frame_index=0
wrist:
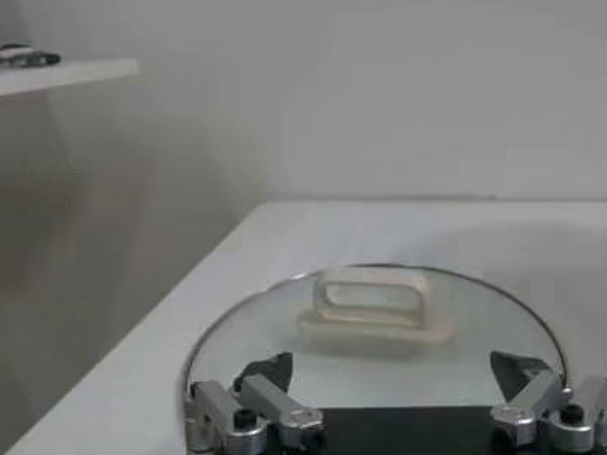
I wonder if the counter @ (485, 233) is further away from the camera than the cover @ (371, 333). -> Yes
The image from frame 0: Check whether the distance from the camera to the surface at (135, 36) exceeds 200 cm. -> No
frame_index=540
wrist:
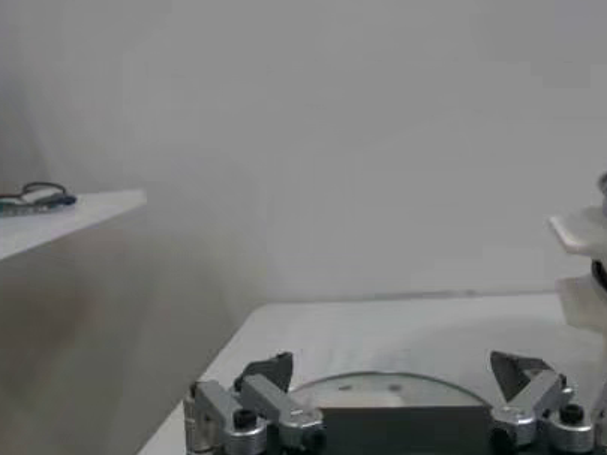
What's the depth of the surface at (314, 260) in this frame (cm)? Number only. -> 77.0
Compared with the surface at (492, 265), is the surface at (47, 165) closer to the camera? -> No
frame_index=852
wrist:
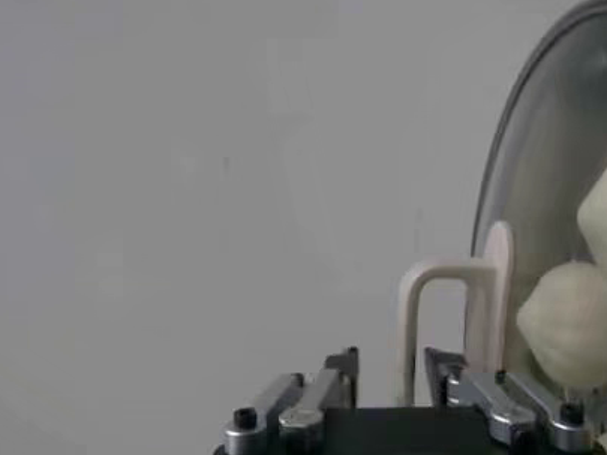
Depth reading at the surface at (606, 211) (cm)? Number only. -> 20.2
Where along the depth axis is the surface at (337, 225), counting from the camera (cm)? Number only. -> 54.9
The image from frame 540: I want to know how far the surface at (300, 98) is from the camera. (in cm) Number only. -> 71.4
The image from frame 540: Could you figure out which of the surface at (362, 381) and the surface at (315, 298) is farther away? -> surface at (315, 298)
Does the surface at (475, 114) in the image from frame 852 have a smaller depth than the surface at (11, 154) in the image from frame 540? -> Yes
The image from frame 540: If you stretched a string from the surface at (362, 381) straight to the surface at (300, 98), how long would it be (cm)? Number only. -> 40.2
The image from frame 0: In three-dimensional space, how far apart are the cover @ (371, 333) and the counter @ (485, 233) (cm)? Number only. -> 26.9
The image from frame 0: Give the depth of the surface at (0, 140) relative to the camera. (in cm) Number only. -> 85.3
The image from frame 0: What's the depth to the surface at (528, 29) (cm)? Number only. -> 57.8
